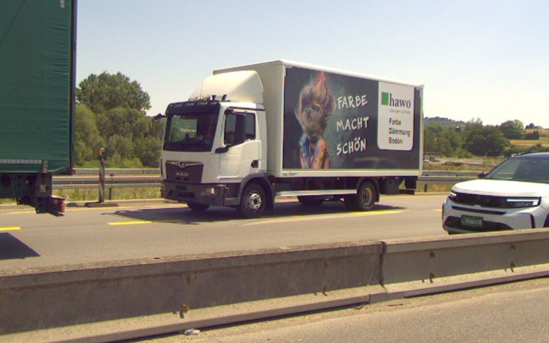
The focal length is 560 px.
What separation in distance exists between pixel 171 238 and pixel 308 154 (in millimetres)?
5523

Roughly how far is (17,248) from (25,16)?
3.14 meters

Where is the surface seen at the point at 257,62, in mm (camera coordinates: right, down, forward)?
(-431, -2553, 13626)

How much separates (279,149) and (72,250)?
20.8 ft

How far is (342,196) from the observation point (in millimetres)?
15893

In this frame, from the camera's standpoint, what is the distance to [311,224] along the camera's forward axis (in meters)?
11.5

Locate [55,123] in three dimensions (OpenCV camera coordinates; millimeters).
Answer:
(-3014, -636, 7399)

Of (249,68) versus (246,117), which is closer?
(246,117)

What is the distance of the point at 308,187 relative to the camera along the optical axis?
14715 millimetres

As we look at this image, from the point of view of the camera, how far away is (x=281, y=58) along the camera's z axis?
13.1 m

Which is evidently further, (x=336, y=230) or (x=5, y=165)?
(x=336, y=230)

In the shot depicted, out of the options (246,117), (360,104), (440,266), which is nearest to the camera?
(440,266)

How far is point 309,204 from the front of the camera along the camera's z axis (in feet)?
52.6

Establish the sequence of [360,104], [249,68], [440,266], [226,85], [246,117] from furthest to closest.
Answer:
[360,104], [249,68], [226,85], [246,117], [440,266]

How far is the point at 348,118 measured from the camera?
1490cm

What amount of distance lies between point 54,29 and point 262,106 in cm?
624

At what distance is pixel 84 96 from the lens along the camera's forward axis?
764cm

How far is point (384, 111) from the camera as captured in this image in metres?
16.1

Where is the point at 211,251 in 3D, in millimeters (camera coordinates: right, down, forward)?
(-926, 1115, 8134)

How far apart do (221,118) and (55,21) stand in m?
5.17

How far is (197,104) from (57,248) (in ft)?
18.4

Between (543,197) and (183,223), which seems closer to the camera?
(543,197)

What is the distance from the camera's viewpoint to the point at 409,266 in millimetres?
6237
